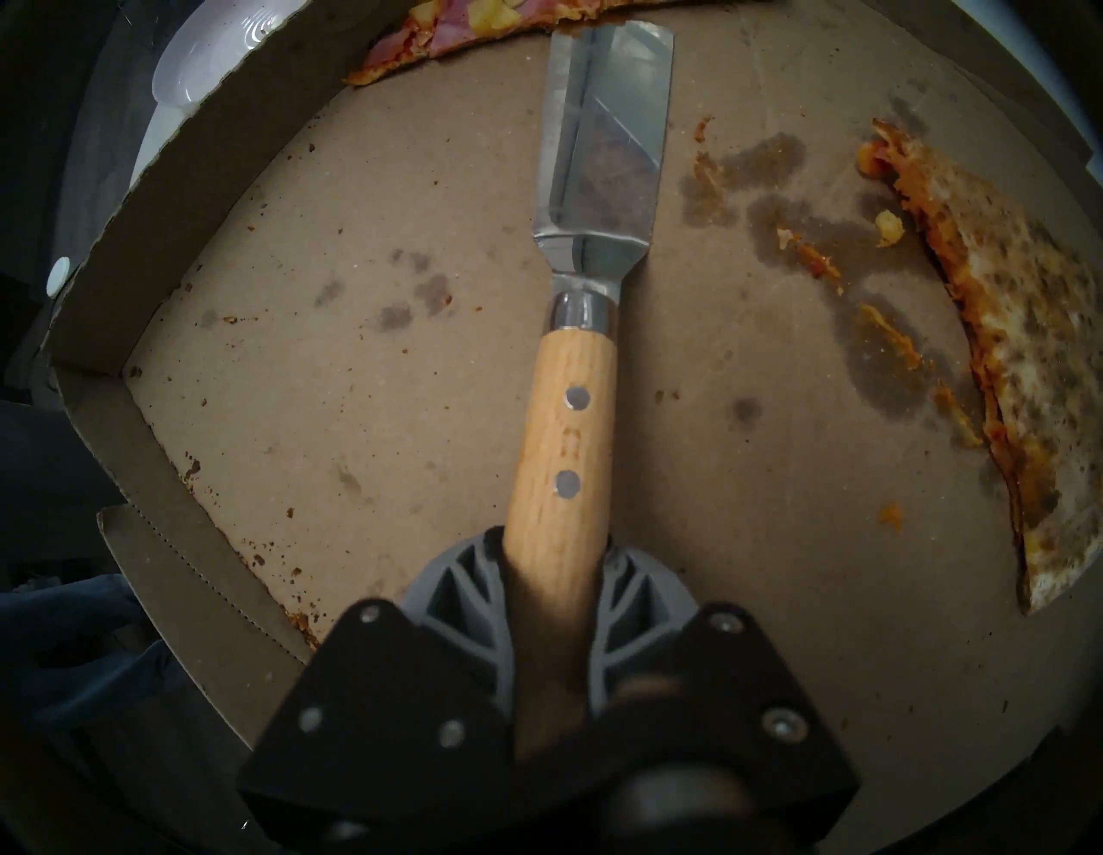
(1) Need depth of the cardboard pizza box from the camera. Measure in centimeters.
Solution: Approx. 15.9 centimetres.
